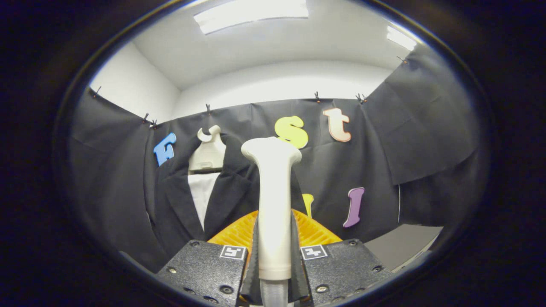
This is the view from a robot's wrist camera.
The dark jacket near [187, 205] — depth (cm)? 25.9 cm
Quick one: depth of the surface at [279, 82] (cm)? 125.2 cm
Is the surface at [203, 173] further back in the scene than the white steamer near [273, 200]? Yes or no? yes
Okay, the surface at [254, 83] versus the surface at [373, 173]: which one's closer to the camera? the surface at [373, 173]
